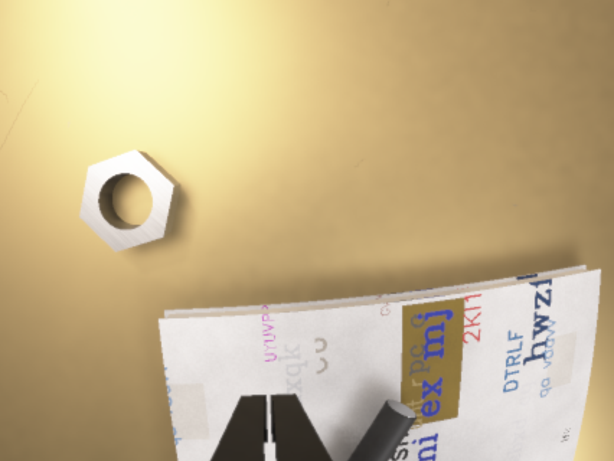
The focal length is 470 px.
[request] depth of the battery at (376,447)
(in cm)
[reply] 16.8
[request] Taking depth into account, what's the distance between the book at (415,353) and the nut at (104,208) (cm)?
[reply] 13.1
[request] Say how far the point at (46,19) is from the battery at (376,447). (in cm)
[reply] 21.7
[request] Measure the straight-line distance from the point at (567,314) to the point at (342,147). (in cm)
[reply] 12.5
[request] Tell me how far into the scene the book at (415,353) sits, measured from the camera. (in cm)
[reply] 17.9
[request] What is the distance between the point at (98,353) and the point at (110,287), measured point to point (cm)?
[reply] 3.0
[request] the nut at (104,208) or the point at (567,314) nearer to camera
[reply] nut at (104,208)
